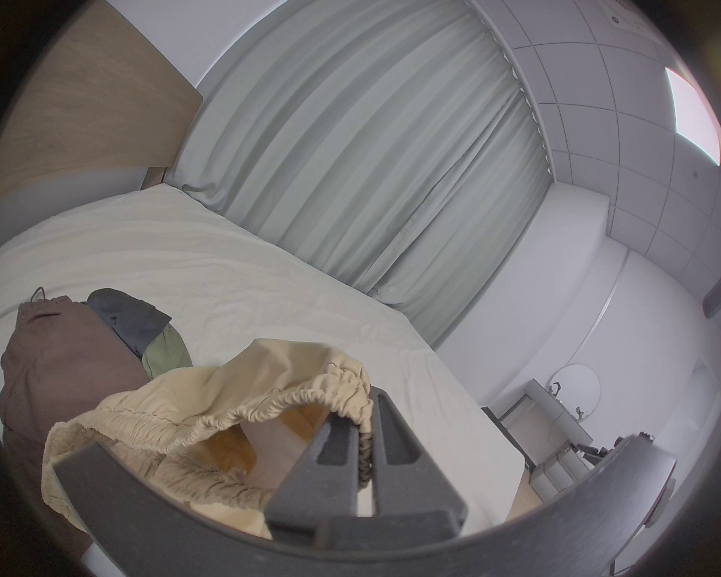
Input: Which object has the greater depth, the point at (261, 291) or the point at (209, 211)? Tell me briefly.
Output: Looks like the point at (209, 211).
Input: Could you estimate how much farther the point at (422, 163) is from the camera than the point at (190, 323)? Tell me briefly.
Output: Estimated 0.820 meters.
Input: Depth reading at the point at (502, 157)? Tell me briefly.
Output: Looks like 1.256 meters.
